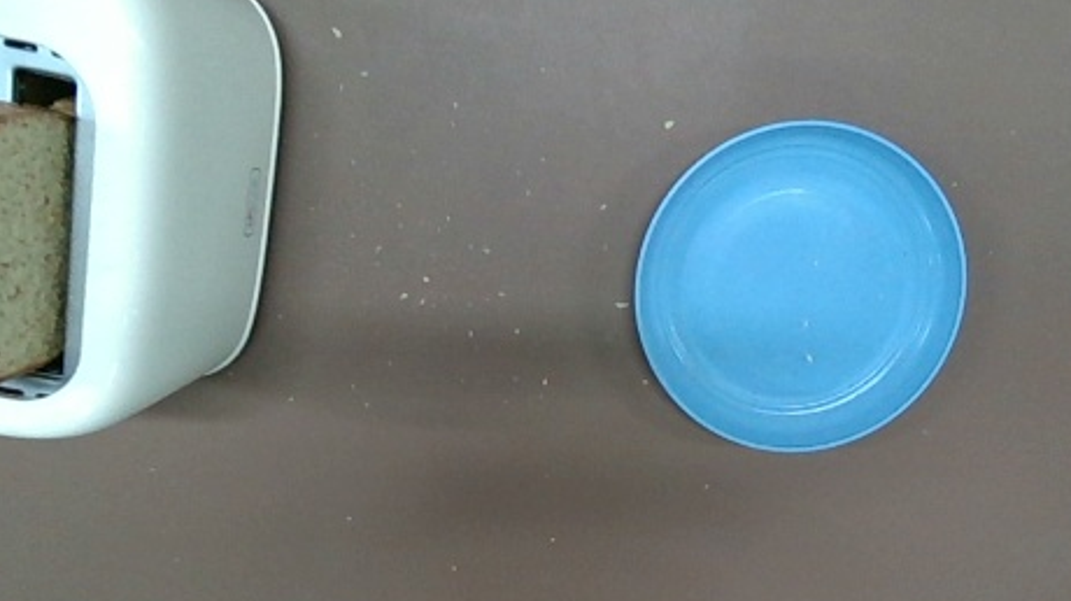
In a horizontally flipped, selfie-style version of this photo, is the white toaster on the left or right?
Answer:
Right
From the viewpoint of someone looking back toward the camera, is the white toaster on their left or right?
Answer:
Right
